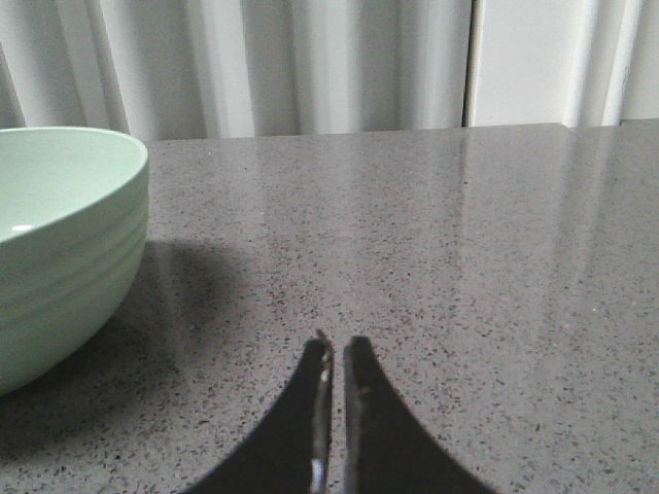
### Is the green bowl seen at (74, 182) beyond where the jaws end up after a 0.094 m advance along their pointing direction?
yes

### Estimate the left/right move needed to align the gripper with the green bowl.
0.161 m left

